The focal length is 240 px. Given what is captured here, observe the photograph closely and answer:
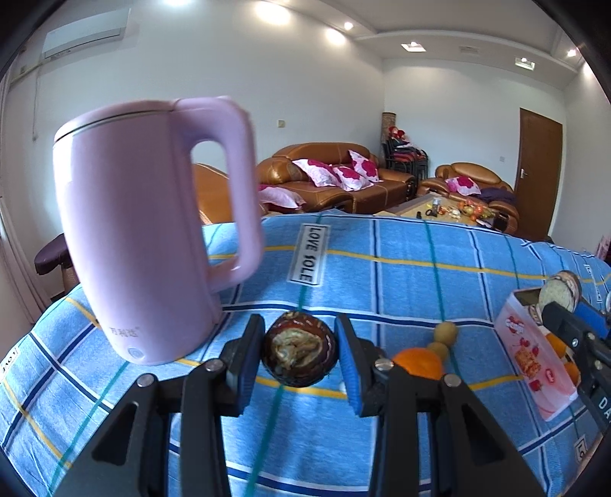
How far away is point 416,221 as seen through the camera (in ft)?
0.993

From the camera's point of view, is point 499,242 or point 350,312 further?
point 499,242

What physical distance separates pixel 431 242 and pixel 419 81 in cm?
456.1

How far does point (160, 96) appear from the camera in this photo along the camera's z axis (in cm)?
134.0

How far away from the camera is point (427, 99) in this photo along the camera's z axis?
291.2 centimetres

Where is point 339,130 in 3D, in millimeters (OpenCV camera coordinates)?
(581, -1865, 2934)

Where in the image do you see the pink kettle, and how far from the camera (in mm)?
(153, 229), 142 mm

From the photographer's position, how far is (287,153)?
2292 mm

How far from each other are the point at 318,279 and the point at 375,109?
170.48 inches

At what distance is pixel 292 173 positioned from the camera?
2.162 m

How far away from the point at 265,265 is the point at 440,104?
4463 millimetres

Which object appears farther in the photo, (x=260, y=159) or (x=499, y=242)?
(x=260, y=159)

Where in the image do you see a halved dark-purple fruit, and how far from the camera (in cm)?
[299, 354], 9.6 cm

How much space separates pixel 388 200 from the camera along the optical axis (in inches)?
98.61

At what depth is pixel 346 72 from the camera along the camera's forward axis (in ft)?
8.565

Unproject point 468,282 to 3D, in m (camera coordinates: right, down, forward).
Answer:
(0.215, 0.026, 0.238)

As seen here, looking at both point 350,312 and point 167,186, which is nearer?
point 167,186

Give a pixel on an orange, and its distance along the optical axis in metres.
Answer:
[418,363], 0.139 metres

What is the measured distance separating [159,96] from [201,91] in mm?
406

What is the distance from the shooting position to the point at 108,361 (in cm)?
16.1

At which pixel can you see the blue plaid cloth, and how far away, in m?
(401,275), 0.248 m
